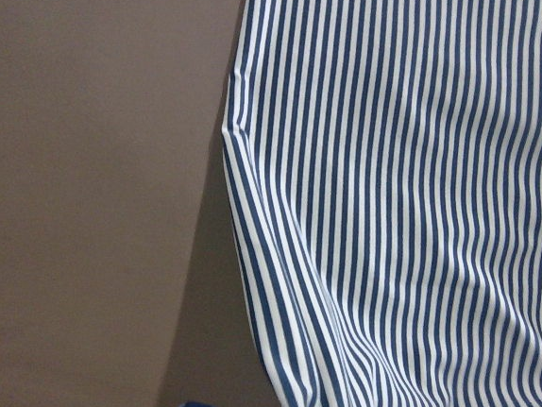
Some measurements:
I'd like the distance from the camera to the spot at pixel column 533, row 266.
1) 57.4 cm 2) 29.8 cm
2

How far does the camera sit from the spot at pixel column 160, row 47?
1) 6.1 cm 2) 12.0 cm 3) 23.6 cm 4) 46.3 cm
3

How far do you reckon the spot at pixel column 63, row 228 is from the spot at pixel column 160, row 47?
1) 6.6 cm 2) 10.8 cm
2

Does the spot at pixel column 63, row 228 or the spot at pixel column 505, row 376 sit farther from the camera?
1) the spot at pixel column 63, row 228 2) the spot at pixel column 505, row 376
2

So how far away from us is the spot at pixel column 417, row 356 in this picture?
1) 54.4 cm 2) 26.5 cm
2

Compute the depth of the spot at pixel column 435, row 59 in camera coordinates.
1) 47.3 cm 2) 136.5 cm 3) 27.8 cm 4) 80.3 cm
3

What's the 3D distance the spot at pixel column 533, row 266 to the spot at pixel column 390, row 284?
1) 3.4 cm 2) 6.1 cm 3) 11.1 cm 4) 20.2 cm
3

